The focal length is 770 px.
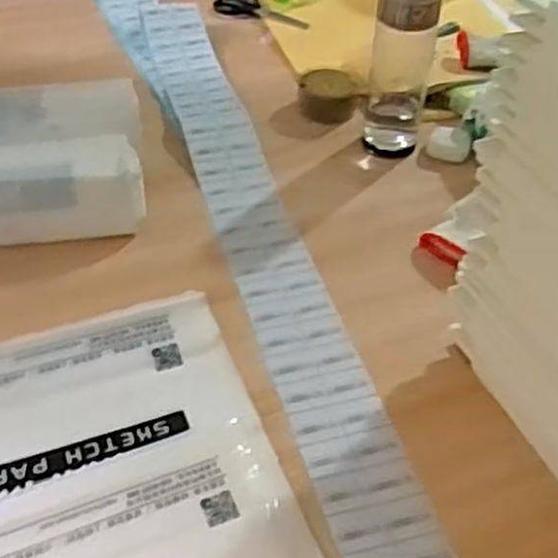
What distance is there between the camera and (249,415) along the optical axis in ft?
2.015

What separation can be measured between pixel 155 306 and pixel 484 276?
0.284 meters

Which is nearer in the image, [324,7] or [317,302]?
[317,302]

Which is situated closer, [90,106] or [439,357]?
[439,357]

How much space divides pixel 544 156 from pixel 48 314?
0.461 m

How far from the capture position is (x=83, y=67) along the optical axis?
0.945 metres

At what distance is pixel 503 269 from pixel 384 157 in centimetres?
33.5

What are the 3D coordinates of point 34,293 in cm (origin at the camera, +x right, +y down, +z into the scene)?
(-23.5, 1.4, 73.7)

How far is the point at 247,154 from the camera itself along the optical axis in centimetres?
86.1

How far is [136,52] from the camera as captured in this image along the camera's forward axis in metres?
1.046

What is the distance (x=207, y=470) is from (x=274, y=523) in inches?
2.53

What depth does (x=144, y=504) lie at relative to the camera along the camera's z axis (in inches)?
21.48

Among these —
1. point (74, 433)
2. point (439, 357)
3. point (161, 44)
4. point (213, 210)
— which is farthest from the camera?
point (161, 44)

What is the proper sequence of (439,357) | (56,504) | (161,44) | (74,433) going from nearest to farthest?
(56,504), (74,433), (439,357), (161,44)

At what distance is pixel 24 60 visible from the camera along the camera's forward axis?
957 millimetres

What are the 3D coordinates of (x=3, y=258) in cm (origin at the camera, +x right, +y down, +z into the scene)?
(-27.3, -2.1, 76.1)

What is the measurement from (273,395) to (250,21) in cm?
65.2

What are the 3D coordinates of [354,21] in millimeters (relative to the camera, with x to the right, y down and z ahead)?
(104, -355, 1069)

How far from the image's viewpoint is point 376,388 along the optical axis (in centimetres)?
65.2

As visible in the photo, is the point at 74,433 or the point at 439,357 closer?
the point at 74,433

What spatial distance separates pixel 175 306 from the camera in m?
0.687

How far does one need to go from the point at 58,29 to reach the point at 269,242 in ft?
1.635

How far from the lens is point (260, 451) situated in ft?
1.935
